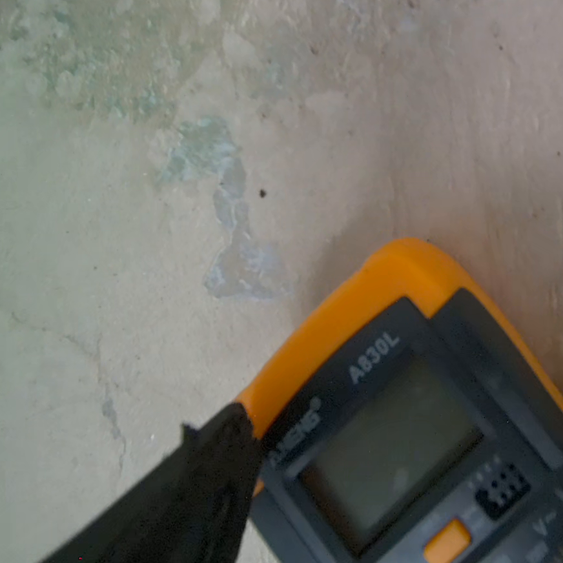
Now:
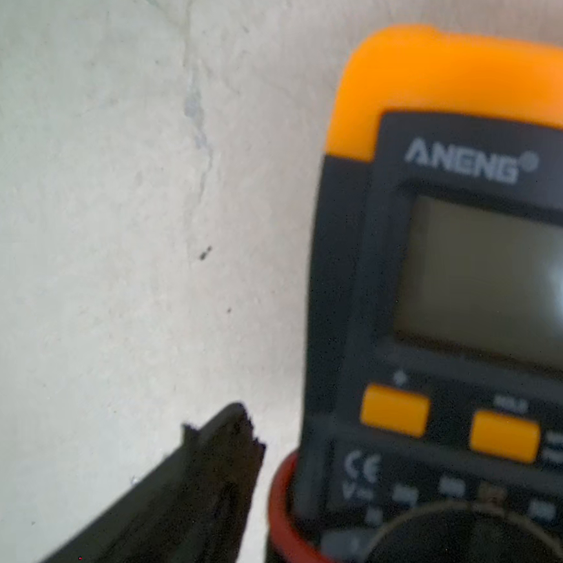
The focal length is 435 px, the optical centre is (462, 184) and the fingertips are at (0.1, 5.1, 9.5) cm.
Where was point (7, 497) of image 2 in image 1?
out of view
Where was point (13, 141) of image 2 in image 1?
out of view
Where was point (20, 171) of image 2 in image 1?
out of view
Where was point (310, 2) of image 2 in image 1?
[177, 340]
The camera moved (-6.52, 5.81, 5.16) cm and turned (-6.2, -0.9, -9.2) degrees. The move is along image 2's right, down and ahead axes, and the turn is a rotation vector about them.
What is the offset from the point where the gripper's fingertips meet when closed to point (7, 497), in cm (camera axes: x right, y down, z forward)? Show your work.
In image 1: out of view, so can't triangulate
Depth: about 17.0 cm
Right of the camera: about -17.8 cm
Down from the camera: about 11.4 cm
From the fingertips = (right, down, depth) - fingertips = (-17.8, 11.4, 17.0) - (0.1, 5.1, 9.5) = (-17.9, 6.3, 7.5) cm
Would closing now pinch that exact spot? no
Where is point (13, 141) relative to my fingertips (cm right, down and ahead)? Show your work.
In image 1: out of view, so can't triangulate
Depth: about 13.8 cm
Right of the camera = (x - centre x) * depth / focal length = (13 - 462) * 13.8 / 435 = -14.2 cm
Down from the camera = (y - centre y) * depth / focal length = (141 - 184) * 13.8 / 435 = -1.4 cm
From the fingertips = (right, down, depth) - fingertips = (-14.2, -1.4, 13.8) - (0.1, 5.1, 9.5) = (-14.3, -6.5, 4.3) cm
Would closing now pinch that exact spot? no
